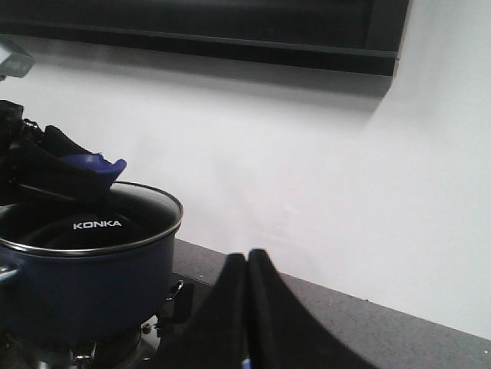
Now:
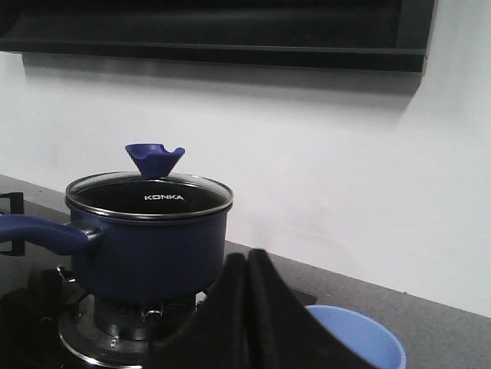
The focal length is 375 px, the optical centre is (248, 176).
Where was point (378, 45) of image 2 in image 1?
[347, 44]
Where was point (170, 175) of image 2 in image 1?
[109, 189]
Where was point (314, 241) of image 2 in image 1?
[276, 245]
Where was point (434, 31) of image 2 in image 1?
[407, 30]
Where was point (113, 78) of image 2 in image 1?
[61, 61]
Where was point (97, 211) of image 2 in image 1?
[13, 245]
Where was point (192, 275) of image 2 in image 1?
[131, 309]
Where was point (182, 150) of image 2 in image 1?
[124, 163]
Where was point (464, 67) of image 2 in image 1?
[436, 71]
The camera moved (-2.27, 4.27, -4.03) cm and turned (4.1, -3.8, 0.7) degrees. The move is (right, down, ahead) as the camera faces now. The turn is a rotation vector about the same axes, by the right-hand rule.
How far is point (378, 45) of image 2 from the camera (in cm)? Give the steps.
In image 1: (347, 44)
Lens distortion: small
Without the rotation = (347, 44) rotated by (-4.1, 3.8, -0.7) degrees = (370, 70)
Parallax in y = 70 − 45 = 25 px
Pixels from centre = 70 − 176 = -106 px
Depth = (focal length × move down − pixels from centre × move ahead) ÷ parallax = (375 × 4.27 − (-106) × (-4.03)) ÷ 25 = (1601.25 − 427.18) ÷ 25 = 1174.07 ÷ 25 = 47.0 cm
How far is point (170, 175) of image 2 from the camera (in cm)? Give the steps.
In image 1: (109, 189)
Lens distortion: small
Without the rotation = (109, 189) rotated by (-4.1, 3.8, -0.7) degrees = (136, 217)
Parallax in y = 217 − 175 = 42 px
Pixels from centre = 217 − 176 = 41 px
Depth = (focal length × move down − pixels from centre × move ahead) ÷ parallax = (375 × 4.27 − 41 × (-4.03)) ÷ 42 = (1601.25 − (-165.23)) ÷ 42 = 1766.48 ÷ 42 = 42.1 cm
